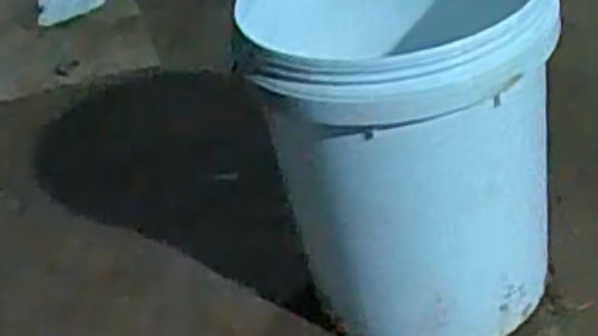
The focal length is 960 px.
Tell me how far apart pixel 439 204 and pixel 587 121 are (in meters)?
0.526

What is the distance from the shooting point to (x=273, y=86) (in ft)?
2.748

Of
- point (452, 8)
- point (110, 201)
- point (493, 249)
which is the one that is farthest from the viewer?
point (110, 201)

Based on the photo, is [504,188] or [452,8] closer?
[504,188]

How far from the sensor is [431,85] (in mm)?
806

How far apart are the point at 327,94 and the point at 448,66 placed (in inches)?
4.19

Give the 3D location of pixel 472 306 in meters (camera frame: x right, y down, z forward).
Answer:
(0.176, 0.140, 0.965)

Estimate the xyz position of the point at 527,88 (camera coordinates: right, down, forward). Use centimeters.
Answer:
(20.1, -7.0, 83.1)

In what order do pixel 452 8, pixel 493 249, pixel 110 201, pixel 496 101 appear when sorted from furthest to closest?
pixel 110 201, pixel 452 8, pixel 493 249, pixel 496 101

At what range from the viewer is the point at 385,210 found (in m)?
0.914

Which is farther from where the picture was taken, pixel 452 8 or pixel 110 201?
pixel 110 201

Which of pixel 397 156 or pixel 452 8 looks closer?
pixel 397 156

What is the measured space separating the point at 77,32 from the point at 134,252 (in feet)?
1.606

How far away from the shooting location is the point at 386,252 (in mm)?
951

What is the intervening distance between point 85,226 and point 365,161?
46.3 cm

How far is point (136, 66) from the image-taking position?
142.7 centimetres

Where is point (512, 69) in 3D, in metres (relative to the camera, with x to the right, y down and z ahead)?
(0.184, -0.085, 0.813)

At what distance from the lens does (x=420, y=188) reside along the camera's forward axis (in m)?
0.888

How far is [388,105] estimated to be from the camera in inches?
32.08

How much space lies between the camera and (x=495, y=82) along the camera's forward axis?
812 mm

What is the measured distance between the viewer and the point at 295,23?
3.446 ft

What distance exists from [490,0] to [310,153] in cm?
32.1

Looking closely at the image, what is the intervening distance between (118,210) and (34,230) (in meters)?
0.123
